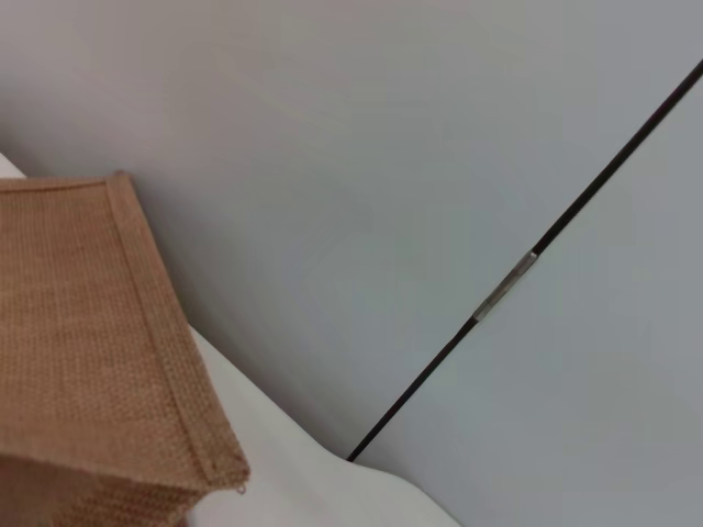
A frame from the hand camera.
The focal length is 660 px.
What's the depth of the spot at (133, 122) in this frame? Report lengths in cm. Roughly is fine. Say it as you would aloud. thirty-seven centimetres
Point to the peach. not in view
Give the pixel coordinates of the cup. cup not visible
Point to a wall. (385, 164)
